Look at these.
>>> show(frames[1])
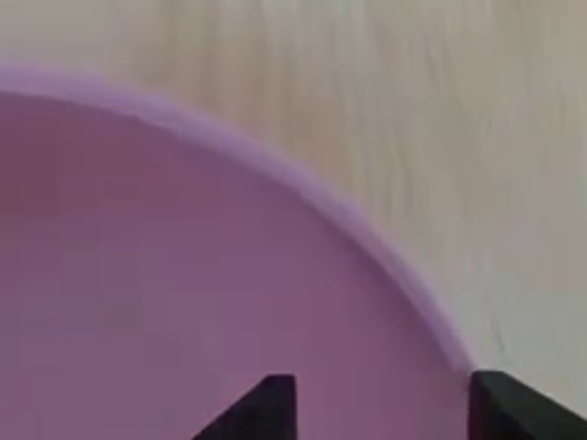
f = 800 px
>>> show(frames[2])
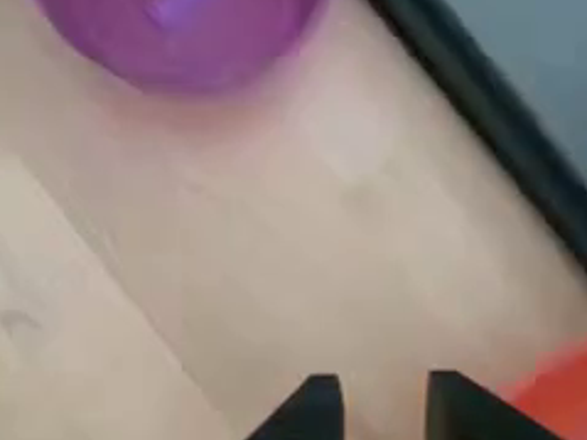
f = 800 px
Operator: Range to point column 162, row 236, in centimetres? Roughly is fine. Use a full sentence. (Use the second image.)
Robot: The depth of point column 162, row 236 is 33 centimetres.
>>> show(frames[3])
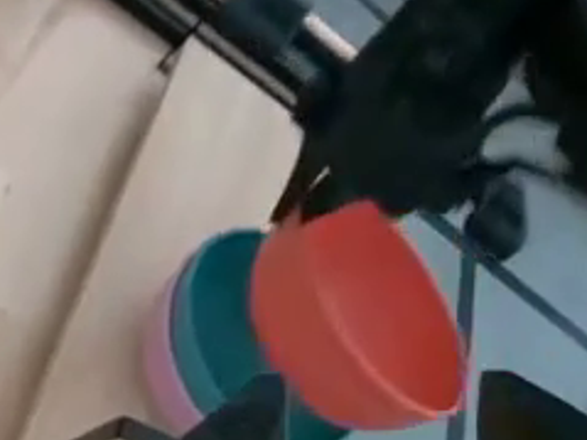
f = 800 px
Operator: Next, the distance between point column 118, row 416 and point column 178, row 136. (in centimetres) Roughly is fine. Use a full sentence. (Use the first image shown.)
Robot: In the real scene, point column 118, row 416 and point column 178, row 136 are separated by 6 centimetres, point to point.
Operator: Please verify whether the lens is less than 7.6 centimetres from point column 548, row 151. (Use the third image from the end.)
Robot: nope
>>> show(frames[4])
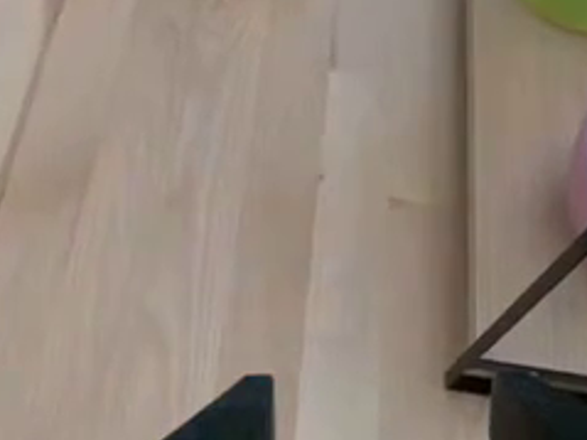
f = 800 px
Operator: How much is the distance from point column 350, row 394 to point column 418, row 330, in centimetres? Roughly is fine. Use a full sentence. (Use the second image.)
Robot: distance from point column 350, row 394 to point column 418, row 330 is roughly 4 centimetres
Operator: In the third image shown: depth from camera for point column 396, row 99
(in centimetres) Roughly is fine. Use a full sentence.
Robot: The distance between the lens and point column 396, row 99 is 34 centimetres.
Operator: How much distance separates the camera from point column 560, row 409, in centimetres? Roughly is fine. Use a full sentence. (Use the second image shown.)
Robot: From the lens, point column 560, row 409 is about 30 centimetres away.
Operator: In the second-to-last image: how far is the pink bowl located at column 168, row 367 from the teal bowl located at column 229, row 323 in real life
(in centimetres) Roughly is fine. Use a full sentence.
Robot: Taking depth into account, the teal bowl located at column 229, row 323 and the pink bowl located at column 168, row 367 are 4 centimetres apart.
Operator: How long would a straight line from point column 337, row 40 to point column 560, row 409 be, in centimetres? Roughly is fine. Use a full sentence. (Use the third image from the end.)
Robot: The distance from point column 337, row 40 to point column 560, row 409 is 18 centimetres.
